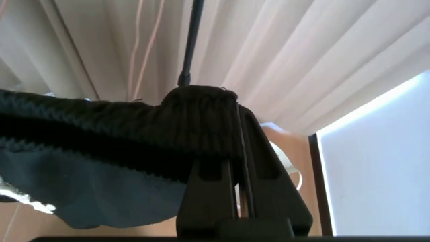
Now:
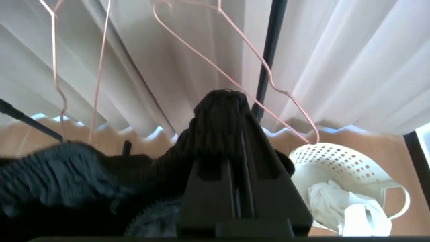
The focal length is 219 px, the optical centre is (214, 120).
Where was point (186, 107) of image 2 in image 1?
[119, 81]
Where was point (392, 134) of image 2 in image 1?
[301, 134]
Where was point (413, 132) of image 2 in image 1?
[315, 134]
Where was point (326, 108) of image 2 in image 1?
[253, 103]
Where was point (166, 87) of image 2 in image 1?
[99, 53]
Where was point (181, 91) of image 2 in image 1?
[115, 60]
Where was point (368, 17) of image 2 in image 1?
[289, 24]
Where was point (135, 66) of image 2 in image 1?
[63, 19]
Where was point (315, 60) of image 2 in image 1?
[246, 54]
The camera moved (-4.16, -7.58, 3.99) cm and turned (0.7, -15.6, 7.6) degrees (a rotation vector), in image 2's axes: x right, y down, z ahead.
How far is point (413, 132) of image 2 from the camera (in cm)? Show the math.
In image 1: (315, 134)
Lens distortion: small
With the camera's turn undone = (315, 134) rotated by (-0.7, 15.6, -7.6) degrees = (401, 119)
Parallax in y = 119 - 132 = -13 px
Pixels from centre = 119 - 120 = -1 px
Depth = (focal length × move down - pixels from centre × move ahead) / parallax = (219 × (-7.58) - (-1) × 3.99) / (-13) = (-1660.02 - (-3.99)) / (-13) = -1656.03 / (-13) = 127.4 cm
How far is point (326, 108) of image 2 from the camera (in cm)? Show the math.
In image 1: (253, 103)
Lens distortion: small
With the camera's turn undone = (253, 103) rotated by (-0.7, 15.6, -7.6) degrees = (316, 95)
Parallax in y = 95 - 108 = -13 px
Pixels from centre = 95 - 120 = -25 px
Depth = (focal length × move down - pixels from centre × move ahead) / parallax = (219 × (-7.58) - (-25) × 3.99) / (-13) = (-1660.02 - (-99.75)) / (-13) = -1560.27 / (-13) = 120.0 cm
